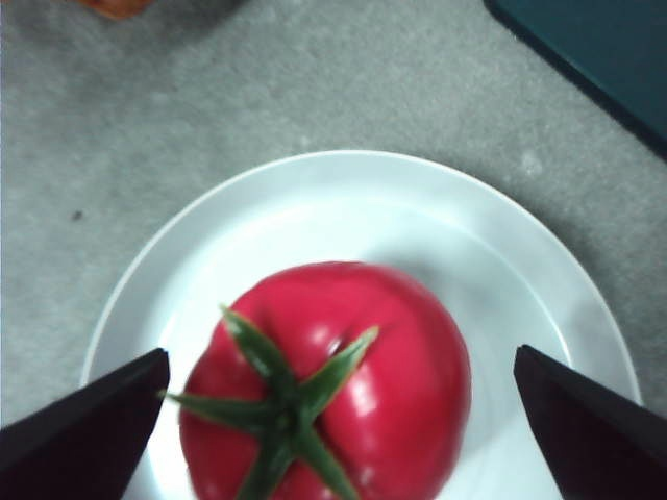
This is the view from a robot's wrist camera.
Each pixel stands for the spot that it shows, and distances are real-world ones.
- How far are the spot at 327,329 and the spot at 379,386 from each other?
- 0.018 meters
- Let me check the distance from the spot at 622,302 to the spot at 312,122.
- 0.134 meters
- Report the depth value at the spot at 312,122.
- 0.195 meters
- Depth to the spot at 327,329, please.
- 0.112 meters
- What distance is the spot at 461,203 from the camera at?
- 0.166 meters
